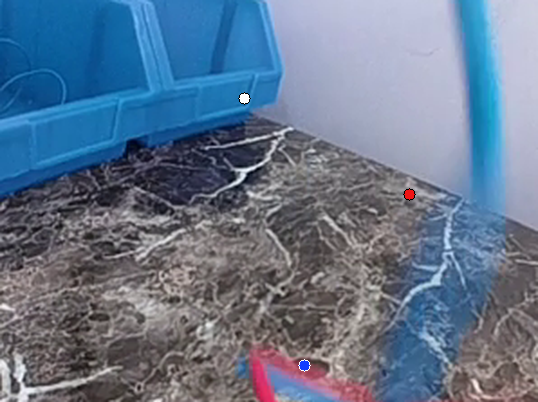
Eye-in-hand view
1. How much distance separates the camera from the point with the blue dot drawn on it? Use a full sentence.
Looking through the camera, the point with the blue dot drawn on it is about 28.9 centimetres away.
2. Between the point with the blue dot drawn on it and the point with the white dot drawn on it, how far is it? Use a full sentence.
Between the point with the white dot drawn on it and the point with the blue dot drawn on it, the distance is 29.5 centimetres.
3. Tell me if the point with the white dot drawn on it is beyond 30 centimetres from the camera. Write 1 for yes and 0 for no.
1
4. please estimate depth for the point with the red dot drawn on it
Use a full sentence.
The point with the red dot drawn on it sits 50.1 centimetres from the camera.
